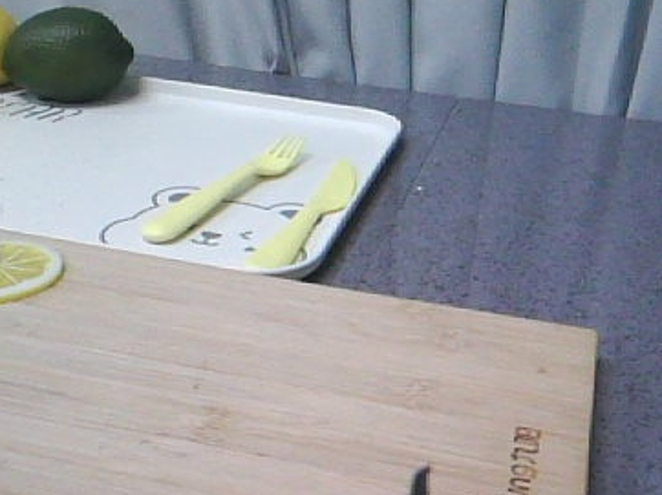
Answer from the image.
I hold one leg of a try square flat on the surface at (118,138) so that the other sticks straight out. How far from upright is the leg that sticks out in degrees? roughly 0 deg
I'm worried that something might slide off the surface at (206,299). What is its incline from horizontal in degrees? roughly 0 deg
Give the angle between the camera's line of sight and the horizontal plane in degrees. roughly 27 deg
